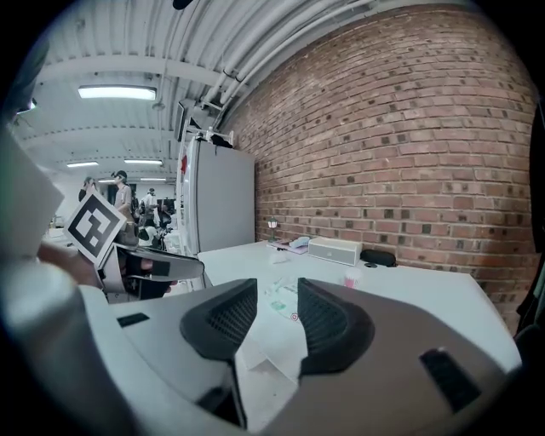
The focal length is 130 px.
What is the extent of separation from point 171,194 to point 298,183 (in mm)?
4556

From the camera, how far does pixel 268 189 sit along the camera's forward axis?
1.09 m

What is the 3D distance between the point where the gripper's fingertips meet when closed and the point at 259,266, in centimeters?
46.6

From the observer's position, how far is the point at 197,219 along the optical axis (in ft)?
2.72

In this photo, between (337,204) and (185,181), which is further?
(185,181)

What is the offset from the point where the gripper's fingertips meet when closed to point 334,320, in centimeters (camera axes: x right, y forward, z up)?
(4.3, -4.5, -0.9)

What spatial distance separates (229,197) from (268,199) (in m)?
0.33

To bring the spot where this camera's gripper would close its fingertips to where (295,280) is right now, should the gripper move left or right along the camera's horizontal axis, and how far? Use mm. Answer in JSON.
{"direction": "right", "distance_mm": 71}

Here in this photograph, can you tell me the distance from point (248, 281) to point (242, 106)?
6.960ft

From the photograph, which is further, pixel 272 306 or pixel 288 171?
pixel 288 171

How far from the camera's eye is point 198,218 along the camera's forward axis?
0.83 m

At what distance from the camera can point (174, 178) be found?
358.0cm

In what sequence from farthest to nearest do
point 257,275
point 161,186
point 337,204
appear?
point 161,186, point 337,204, point 257,275

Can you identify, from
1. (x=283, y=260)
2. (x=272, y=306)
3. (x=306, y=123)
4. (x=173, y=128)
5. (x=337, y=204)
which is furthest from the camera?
(x=173, y=128)

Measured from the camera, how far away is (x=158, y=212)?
9.975ft

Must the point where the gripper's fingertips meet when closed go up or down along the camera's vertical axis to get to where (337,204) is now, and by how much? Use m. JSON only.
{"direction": "up", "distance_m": 0.123}

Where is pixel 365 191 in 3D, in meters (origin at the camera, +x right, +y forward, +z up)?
(0.448, 0.555, 0.130)

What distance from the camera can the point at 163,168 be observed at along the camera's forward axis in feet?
10.92

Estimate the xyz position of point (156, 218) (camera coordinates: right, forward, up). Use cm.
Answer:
(-342.5, 295.3, -2.6)

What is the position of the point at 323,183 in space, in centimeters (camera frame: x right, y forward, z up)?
(28.6, 72.5, 20.2)

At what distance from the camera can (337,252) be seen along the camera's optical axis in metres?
0.54

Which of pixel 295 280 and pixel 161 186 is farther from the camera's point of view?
pixel 161 186

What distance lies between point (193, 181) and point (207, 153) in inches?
9.33

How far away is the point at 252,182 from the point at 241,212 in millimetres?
289

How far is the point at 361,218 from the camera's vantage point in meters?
0.58

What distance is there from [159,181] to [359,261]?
5.17 m

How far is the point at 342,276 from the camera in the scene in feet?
1.40
